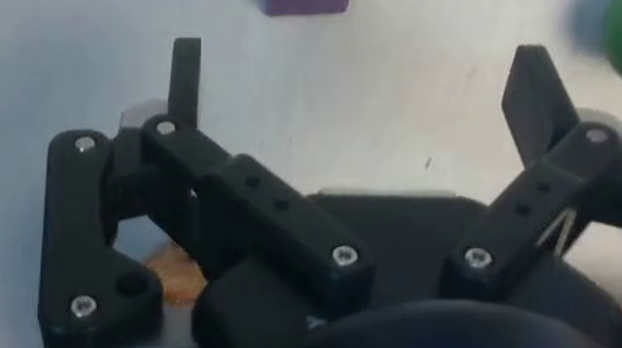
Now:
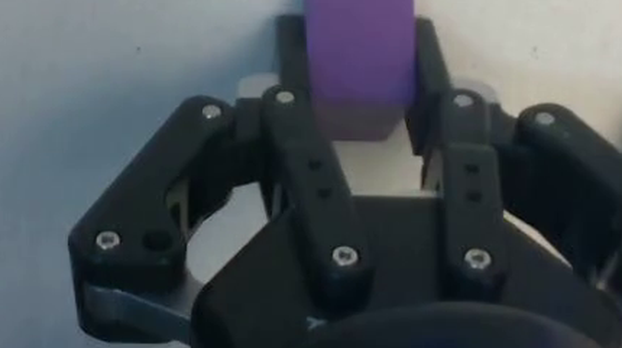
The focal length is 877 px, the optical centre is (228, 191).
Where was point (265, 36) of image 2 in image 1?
out of view
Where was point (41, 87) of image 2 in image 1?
out of view
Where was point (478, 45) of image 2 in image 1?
out of view
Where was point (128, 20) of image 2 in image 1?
out of view
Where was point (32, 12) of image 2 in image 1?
out of view
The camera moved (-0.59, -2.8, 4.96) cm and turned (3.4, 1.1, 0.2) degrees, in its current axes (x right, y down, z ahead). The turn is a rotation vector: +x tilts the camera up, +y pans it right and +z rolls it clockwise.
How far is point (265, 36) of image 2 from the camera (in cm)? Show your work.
Same point in image 1: out of view, so can't triangulate
Depth ≈ 25.0 cm
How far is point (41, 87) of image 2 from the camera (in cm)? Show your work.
Same point in image 1: out of view, so can't triangulate
Depth ≈ 26.2 cm
